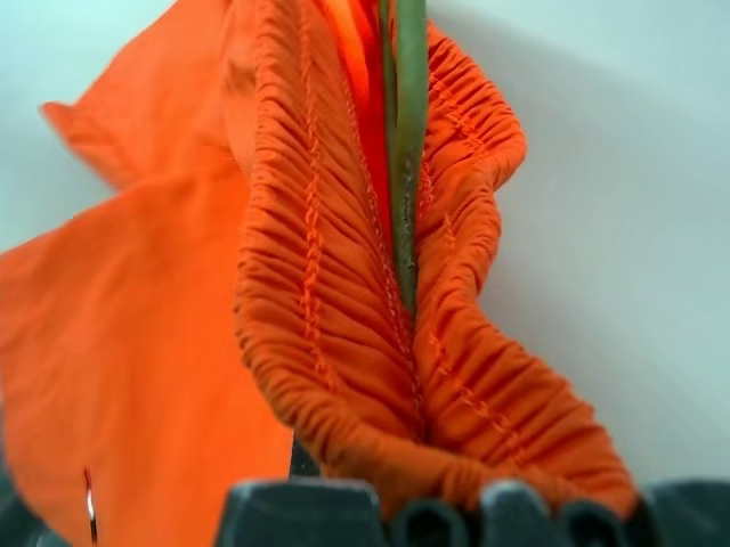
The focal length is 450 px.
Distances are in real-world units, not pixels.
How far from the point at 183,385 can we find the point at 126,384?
0.098 ft

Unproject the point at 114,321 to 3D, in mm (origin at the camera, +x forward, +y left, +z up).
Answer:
(247, 135, -27)

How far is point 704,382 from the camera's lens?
23.0 centimetres

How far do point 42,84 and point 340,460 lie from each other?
404 millimetres

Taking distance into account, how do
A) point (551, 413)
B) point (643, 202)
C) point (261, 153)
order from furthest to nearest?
point (643, 202) > point (261, 153) > point (551, 413)

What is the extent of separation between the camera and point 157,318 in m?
0.248

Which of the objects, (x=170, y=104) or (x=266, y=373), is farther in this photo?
(x=170, y=104)

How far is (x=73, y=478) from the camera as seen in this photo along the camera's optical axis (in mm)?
214

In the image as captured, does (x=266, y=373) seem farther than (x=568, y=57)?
No

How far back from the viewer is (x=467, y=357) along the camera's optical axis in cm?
11.0

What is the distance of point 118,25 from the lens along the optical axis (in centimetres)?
36.1

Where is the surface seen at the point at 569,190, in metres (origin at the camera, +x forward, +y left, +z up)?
(0.278, -0.130, 0.051)

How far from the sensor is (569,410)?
3.71 inches

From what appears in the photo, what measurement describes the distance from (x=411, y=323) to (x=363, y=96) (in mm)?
84

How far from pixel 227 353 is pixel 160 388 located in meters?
0.038

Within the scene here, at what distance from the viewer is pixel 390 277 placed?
0.440ft

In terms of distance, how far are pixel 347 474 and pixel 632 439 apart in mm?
206

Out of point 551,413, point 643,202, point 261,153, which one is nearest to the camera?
point 551,413

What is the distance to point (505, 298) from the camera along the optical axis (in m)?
0.256

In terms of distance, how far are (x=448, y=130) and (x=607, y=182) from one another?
0.164 meters

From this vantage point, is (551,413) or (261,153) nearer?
(551,413)

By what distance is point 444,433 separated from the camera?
4.11 inches

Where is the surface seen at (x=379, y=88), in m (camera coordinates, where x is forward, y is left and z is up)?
(0.162, -0.007, 0.067)
